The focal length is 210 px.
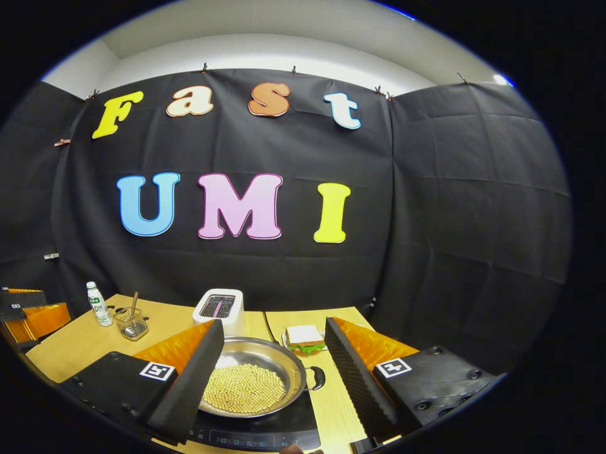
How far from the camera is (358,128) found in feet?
3.233

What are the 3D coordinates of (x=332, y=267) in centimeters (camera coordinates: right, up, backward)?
(15.4, -22.6, -100.5)

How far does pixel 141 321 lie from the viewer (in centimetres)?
46.9

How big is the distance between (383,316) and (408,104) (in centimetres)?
143.6

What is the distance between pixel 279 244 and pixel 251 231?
0.481 feet

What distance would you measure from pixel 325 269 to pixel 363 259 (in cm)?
22.3

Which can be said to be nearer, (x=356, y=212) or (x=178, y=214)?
(x=178, y=214)

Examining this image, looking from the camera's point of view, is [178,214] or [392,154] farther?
[392,154]

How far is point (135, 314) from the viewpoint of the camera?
455mm

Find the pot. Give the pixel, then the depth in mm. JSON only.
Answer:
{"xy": [252, 378], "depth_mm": 322}

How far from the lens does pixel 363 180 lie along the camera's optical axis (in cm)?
101.1

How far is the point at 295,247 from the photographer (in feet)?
3.097

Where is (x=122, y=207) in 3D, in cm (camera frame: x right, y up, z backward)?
(-83.7, 11.6, -68.1)

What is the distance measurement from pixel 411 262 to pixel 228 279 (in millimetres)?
914

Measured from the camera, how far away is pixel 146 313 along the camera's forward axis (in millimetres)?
603

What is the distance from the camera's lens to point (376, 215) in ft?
3.445

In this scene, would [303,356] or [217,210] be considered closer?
[303,356]

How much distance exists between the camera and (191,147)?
30.50 inches

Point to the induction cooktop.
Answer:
[271,432]
